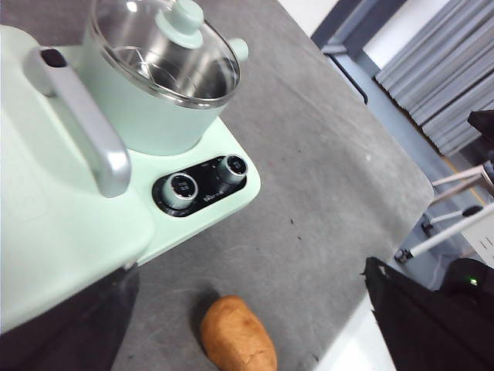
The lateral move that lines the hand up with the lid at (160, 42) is 3.6 in to the left.
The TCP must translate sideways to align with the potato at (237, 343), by 0.6 in to the left.
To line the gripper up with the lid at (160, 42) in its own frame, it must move 3.2 in up.
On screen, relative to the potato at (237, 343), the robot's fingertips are higher.
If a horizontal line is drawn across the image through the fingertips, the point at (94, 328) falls below it.
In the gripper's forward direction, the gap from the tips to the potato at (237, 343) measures 6.1 in.
